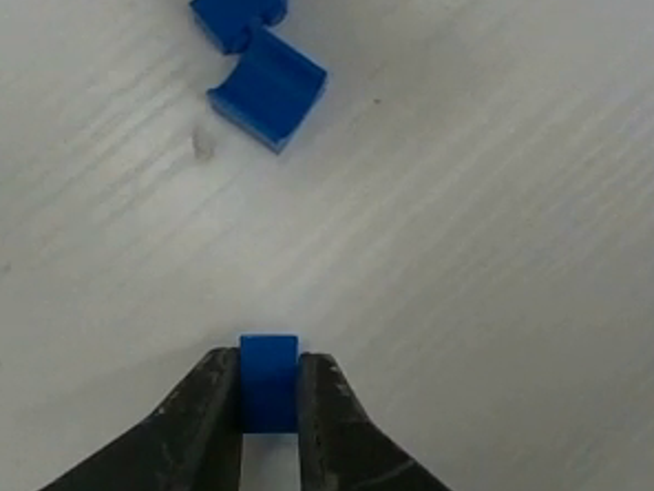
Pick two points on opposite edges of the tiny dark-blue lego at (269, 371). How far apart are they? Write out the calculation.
Actual span ~ 1.6 cm
Edge pixels: (269, 335), (269, 432)
Span in pixels = 432 - 335 = 97 px
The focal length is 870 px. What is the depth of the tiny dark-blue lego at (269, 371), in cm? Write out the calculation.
Depth = focal length * actual span / span in pixels = 870 * 1.6 / 97 = 14.4 cm
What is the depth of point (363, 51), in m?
0.16
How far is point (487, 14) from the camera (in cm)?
16.3
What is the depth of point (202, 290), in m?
0.16
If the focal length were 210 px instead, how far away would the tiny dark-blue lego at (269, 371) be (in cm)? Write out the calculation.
Depth = focal length * actual span / span in pixels = 210 * 1.6 / 97 = 3.5 cm
